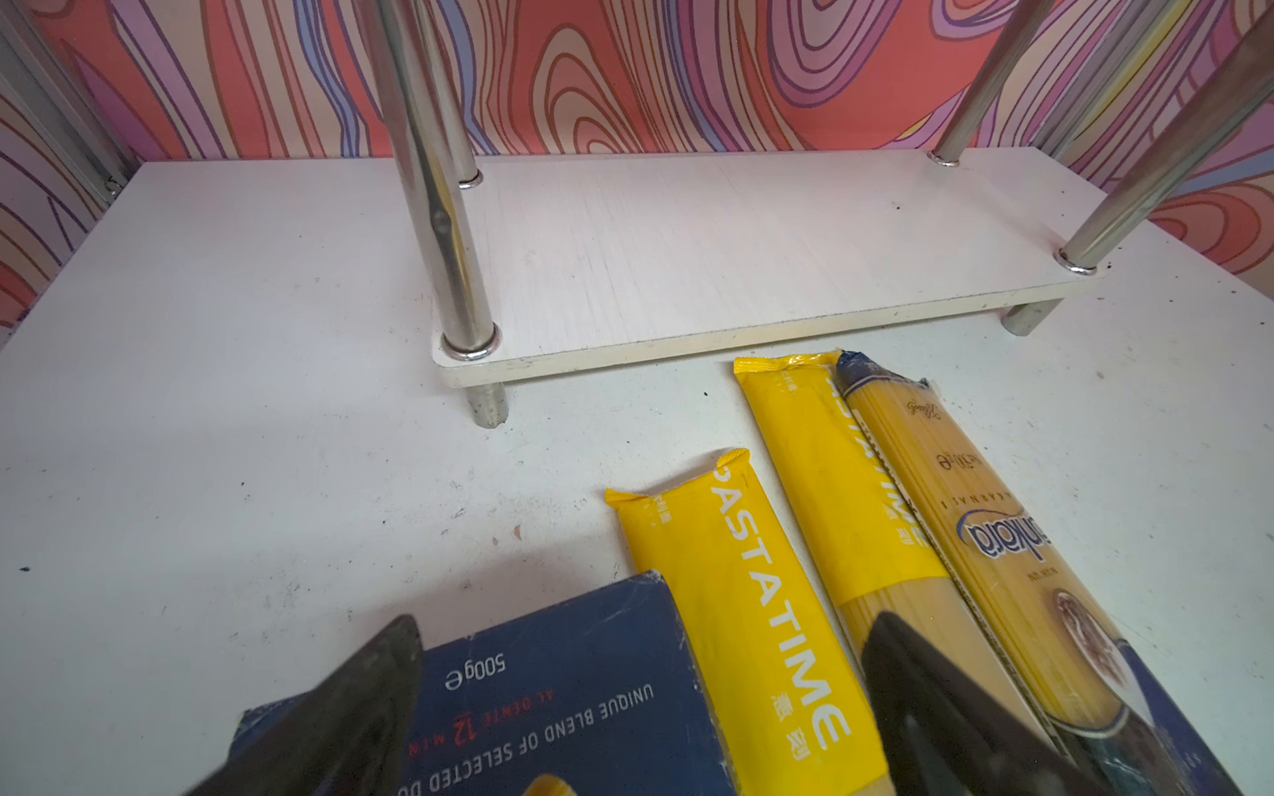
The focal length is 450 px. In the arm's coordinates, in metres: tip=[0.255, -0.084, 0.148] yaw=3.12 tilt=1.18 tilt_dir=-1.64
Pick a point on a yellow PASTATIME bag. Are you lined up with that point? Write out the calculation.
Yellow PASTATIME bag: pixel (705, 532)
Spot straight below the gripper: (613, 702)
Error right in the image ~ 0.049 m
Error up in the image ~ 0.076 m
Image right, in the arm's axes = (cos(yaw), sin(yaw)) = (cos(3.12), sin(3.12)) = (-1.000, 0.022)
Image up, in the arm's axes = (-sin(yaw), cos(yaw)) = (-0.022, -1.000)
Move = error right * image right + error up * image up = 0.049 * (-1.000, 0.022) + 0.076 * (-0.022, -1.000) = (-0.051, -0.075) m
Target = tip + move = (0.255, -0.084) + (-0.051, -0.075) = (0.204, -0.159) m
Distance to move = sqrt((-0.051)**2 + (-0.075)**2) = 0.091 m
Lined up (within 0.02 m)? 0.091 >= 0.02, so no
